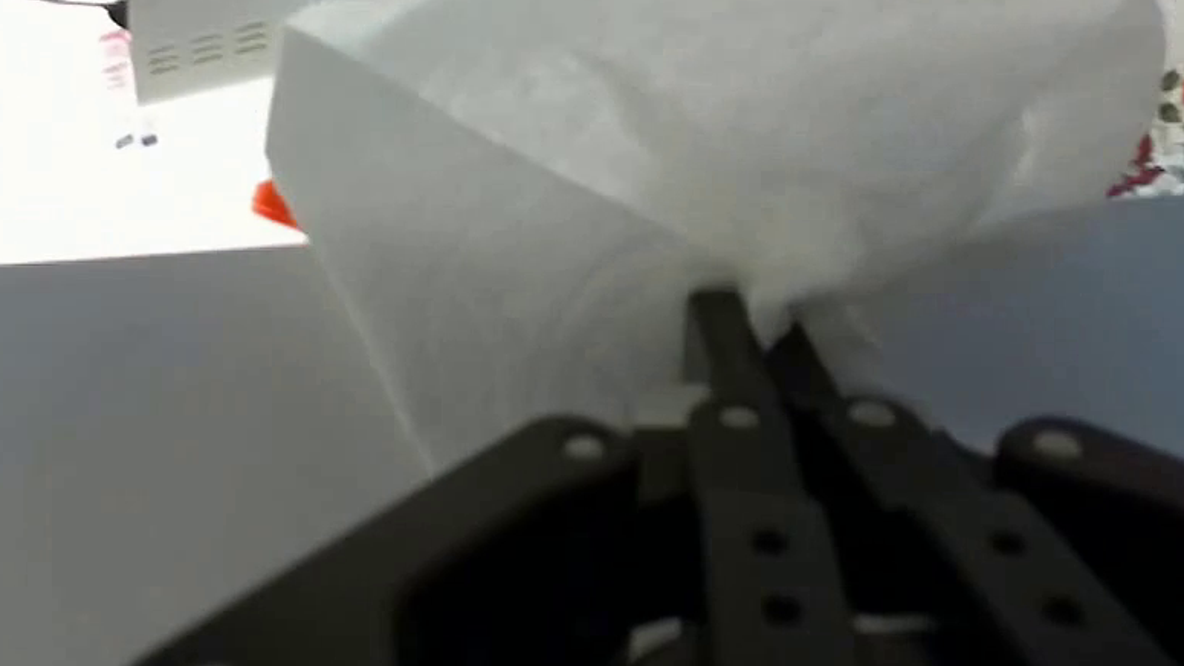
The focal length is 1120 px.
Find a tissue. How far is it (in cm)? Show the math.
Pixel: (692, 142)
Edge pixels: (313, 250), (1159, 72)
Apparent size = sqrt((1159 - 313)**2 + (250 - 72)**2) = 865 px
True size ~ 13.2 cm
Distance = focal length * true size / apparent size = 1120 * 13.2 / 865 = 17.1 cm
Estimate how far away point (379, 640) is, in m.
0.091
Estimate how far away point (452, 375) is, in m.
0.178
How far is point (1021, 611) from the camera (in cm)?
8.8
